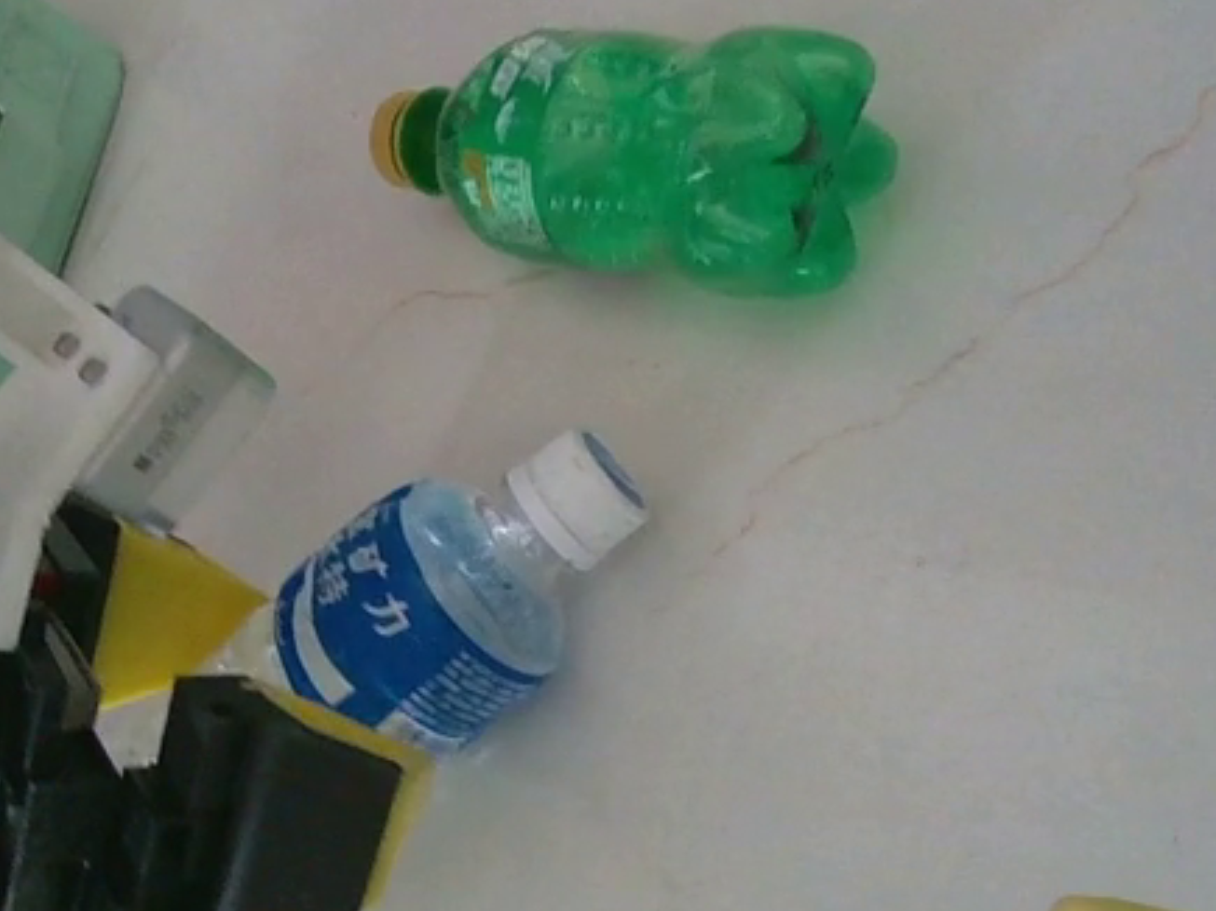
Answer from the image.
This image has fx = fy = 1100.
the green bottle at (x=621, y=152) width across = 56 mm
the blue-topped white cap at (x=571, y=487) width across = 26 mm
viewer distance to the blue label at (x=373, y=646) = 257 mm
